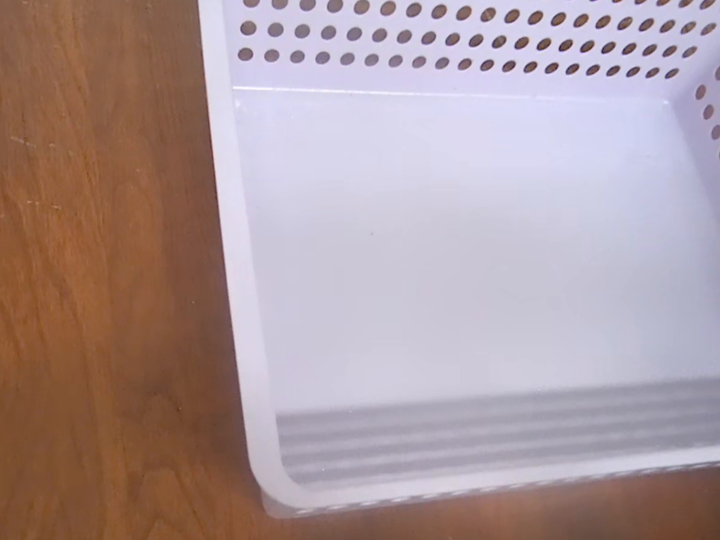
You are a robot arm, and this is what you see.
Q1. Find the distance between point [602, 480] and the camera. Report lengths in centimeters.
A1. 32.1 cm.

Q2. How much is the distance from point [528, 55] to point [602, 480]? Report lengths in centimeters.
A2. 24.1 cm.

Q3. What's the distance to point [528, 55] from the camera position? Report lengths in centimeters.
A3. 41.2 cm.

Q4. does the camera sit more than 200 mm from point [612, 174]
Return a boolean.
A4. True

